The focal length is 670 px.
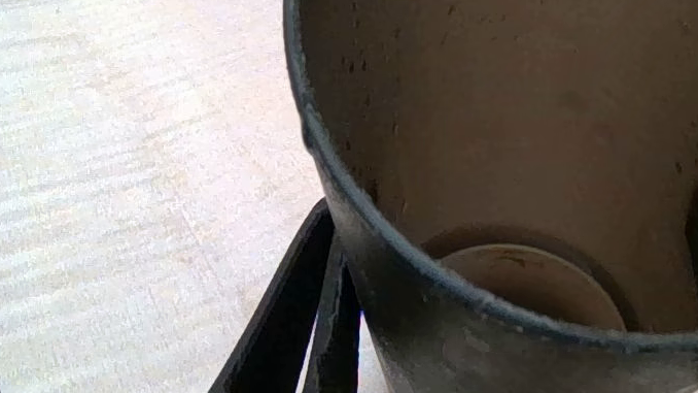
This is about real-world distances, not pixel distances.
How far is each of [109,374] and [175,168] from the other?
7.9cm

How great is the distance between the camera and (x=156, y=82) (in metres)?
0.276

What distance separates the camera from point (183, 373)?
17.8 cm

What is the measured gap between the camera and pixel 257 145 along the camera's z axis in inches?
9.63

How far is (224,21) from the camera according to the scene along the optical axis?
30.7 cm

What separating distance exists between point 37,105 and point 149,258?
9.4 centimetres

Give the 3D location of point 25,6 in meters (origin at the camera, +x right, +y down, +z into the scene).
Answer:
(-0.137, -0.081, 0.320)

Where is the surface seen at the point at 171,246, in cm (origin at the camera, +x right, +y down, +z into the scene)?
(-5.2, 1.5, 21.2)

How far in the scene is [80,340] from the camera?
189 millimetres

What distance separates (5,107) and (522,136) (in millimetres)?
206

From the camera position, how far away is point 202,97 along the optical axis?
0.876 ft

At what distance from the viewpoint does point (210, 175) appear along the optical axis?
234 millimetres

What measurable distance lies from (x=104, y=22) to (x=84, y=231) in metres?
0.126

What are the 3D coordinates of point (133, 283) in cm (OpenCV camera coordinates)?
(-6.0, 2.5, 20.2)

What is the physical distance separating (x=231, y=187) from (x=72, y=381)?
0.250 feet

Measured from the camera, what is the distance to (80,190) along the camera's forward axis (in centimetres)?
23.2

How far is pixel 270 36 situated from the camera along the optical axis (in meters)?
0.297
